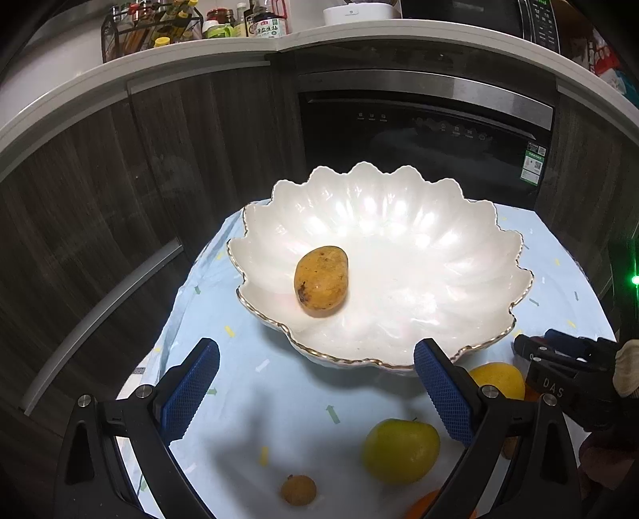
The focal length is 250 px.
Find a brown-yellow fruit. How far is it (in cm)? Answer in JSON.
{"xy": [320, 282], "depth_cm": 19.5}
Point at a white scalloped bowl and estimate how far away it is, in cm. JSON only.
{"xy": [433, 267], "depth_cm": 24.7}
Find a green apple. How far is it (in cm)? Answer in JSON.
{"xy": [400, 451], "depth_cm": 10.0}
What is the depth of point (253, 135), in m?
0.504
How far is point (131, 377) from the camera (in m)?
0.177
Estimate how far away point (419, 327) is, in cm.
19.4
